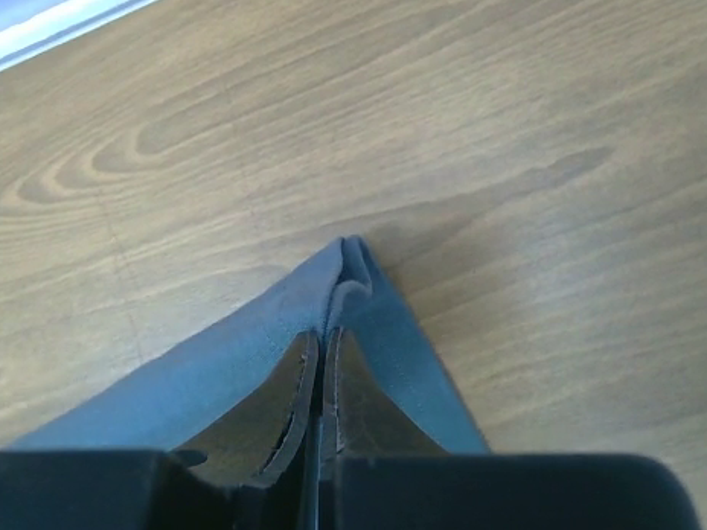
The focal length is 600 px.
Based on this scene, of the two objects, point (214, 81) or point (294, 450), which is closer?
point (294, 450)

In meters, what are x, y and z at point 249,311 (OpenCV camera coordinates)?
(-0.044, 0.019, 0.251)

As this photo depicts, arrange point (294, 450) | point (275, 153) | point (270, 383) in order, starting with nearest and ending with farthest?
point (294, 450)
point (270, 383)
point (275, 153)

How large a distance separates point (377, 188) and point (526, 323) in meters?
0.080

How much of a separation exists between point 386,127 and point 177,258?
0.348 ft

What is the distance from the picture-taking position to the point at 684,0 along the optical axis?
22.6 cm

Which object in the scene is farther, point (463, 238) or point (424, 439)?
point (463, 238)

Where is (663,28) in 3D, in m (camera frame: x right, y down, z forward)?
(0.117, -0.089, 0.227)

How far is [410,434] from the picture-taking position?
84 mm

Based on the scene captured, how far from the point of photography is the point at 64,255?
0.274 meters

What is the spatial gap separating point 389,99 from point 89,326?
167 millimetres

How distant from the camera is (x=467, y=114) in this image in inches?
9.45

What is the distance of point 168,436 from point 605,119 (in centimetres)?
21.1

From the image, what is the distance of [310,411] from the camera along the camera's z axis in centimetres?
9.4

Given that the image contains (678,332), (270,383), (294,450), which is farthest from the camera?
(678,332)

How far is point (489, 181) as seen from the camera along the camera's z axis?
0.780 feet

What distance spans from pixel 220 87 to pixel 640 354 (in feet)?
0.663

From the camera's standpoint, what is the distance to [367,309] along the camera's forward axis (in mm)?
234

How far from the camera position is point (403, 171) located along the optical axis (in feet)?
0.802

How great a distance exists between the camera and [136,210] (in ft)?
0.877

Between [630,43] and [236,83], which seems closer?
[630,43]

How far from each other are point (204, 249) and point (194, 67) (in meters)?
0.080

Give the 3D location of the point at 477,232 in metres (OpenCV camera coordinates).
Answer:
(0.049, -0.013, 0.238)
